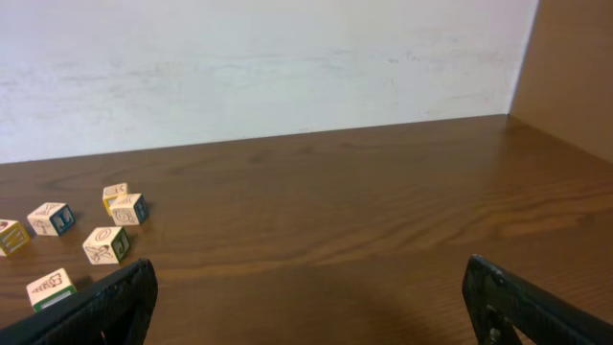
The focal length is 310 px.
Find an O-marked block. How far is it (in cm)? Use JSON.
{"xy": [113, 191], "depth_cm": 41.3}
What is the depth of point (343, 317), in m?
0.273
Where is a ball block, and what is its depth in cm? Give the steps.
Position in the image: (107, 243)
Edges: (105, 227), (107, 263)
Apparent size = sqrt((107 - 105)^2 + (263 - 227)^2) = 36 px
Real size: about 3.9 cm
Distance = focal length * real size / apparent size = 310 * 3.9 / 36 = 33.6 cm
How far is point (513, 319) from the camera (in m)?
0.073
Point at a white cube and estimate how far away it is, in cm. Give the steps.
Position in the image: (128, 207)
Edges: (127, 194), (131, 225)
Apparent size = sqrt((131 - 127)^2 + (225 - 194)^2) = 31 px
Real size: about 3.9 cm
Distance = focal length * real size / apparent size = 310 * 3.9 / 31 = 39.0 cm
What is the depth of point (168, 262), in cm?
33.8
